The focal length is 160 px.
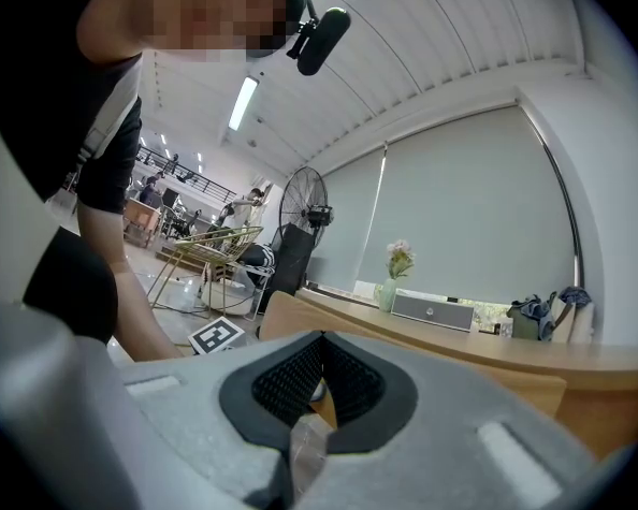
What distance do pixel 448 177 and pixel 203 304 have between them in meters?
2.259

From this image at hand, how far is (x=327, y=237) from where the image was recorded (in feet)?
6.705

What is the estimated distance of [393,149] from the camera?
1.655 metres

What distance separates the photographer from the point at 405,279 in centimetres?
116.3

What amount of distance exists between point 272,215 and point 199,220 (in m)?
1.864

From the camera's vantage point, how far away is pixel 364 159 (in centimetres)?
197.8

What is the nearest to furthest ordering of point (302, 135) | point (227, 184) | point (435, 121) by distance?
point (435, 121) < point (302, 135) < point (227, 184)

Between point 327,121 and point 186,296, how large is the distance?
268.1cm

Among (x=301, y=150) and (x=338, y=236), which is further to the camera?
(x=301, y=150)

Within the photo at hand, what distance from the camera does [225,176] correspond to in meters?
3.488

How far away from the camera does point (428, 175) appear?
1.247 metres

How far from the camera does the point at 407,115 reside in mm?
1371

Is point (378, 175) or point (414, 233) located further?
point (378, 175)

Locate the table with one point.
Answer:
[502,350]

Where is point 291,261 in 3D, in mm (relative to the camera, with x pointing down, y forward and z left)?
(56, 1398, 238)

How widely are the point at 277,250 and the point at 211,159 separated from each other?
334.7 cm

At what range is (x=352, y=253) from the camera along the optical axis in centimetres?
164.9

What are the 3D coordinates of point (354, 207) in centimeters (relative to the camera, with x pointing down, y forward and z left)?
(-55.8, 183.8, -42.2)
